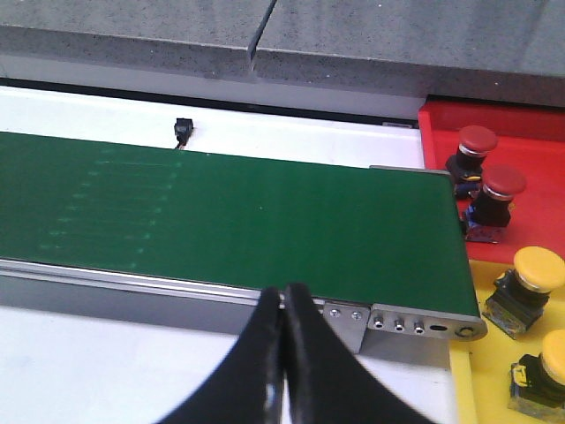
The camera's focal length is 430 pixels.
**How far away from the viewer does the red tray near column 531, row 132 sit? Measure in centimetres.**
54.8

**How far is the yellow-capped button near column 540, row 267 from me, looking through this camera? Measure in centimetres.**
32.7

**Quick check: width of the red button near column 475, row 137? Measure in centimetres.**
3.5

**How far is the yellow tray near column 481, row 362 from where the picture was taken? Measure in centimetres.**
35.3

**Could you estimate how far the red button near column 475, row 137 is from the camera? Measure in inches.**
17.1

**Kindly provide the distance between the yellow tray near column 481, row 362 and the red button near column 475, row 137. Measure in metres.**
0.212

